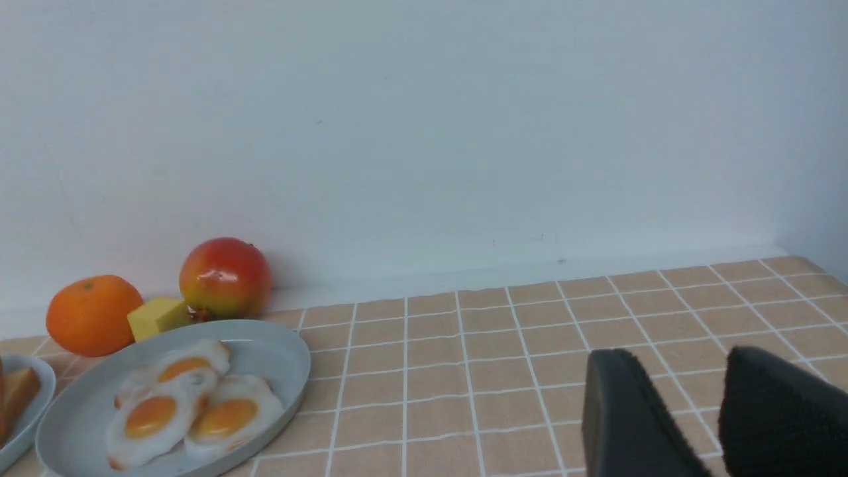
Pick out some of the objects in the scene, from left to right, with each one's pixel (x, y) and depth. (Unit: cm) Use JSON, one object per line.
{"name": "brown bread slice", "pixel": [21, 387], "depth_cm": 46.7}
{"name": "gray plate", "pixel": [22, 436], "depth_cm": 41.4}
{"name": "gray plate", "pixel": [69, 438], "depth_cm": 42.4}
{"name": "orange fruit", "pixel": [87, 317], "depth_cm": 50.6}
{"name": "fried egg", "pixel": [148, 425], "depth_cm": 41.4}
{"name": "yellow block", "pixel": [157, 316], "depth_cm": 52.1}
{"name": "fried egg", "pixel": [214, 355], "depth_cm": 49.6}
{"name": "red apple", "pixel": [226, 277], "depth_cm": 52.9}
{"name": "fried egg", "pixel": [241, 407], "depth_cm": 43.2}

